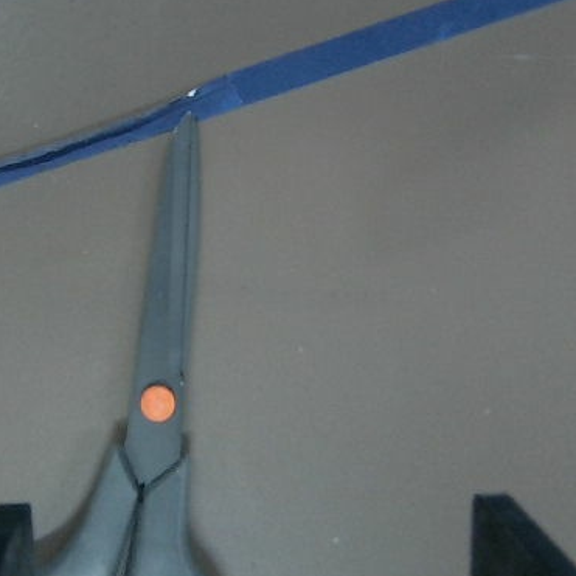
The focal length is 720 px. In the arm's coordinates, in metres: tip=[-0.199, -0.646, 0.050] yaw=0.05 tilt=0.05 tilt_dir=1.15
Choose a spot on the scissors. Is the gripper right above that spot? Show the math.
Scissors: pixel (126, 570)
Where the gripper would land: (232, 440)
Gap right in the image ≈ -0.033 m
Gap up in the image ≈ -0.036 m
Image right, in the arm's axes = (cos(yaw), sin(yaw)) = (cos(0.05), sin(0.05)) = (0.999, 0.050)
Image up, in the arm's axes = (-sin(yaw), cos(yaw)) = (-0.050, 0.999)
Move = gap right * image right + gap up * image up = -0.033 * (0.999, 0.050) + (-0.036) * (-0.050, 0.999) = (-0.031, -0.038) m
Target = tip + move = (-0.199, -0.646) + (-0.031, -0.038) = (-0.230, -0.684) m
Distance to move = sqrt((-0.031)^2 + (-0.038)^2) = 0.049 m
Lined up (within 0.02 m)? 0.049 >= 0.02, so no
